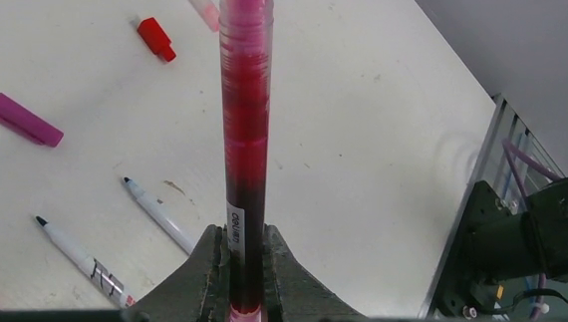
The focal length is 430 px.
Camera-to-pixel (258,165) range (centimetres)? 9.3 centimeters or so.
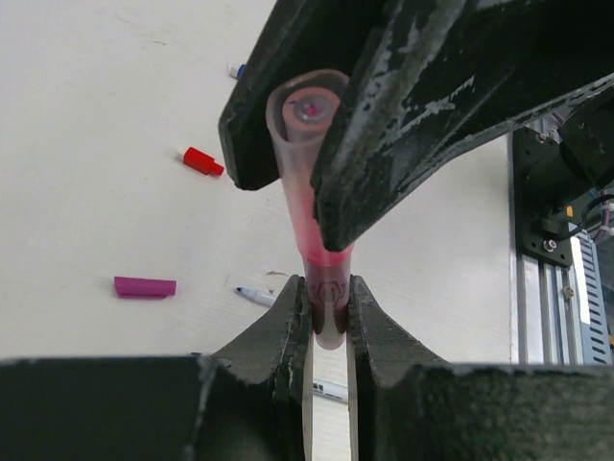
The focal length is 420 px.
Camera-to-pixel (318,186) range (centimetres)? 5.6 centimeters or so.
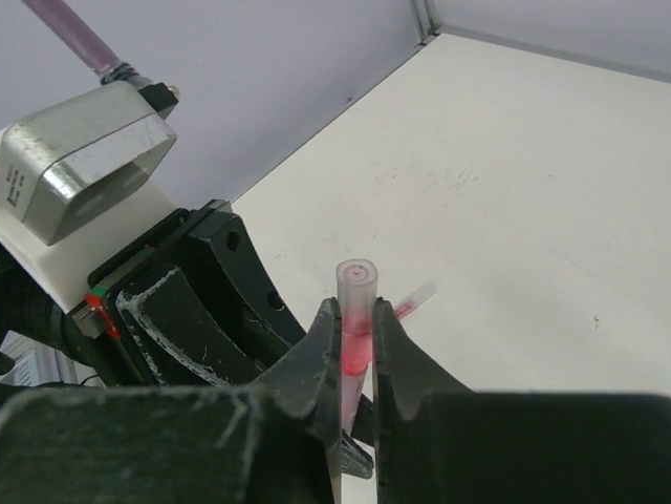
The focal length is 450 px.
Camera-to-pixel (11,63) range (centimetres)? 55.2 centimeters or so.
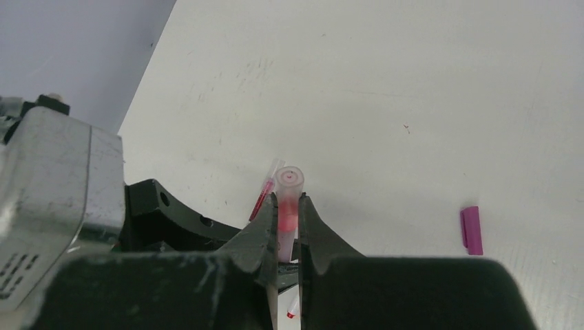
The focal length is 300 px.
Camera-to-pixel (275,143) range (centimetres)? 38.1 centimeters or so.
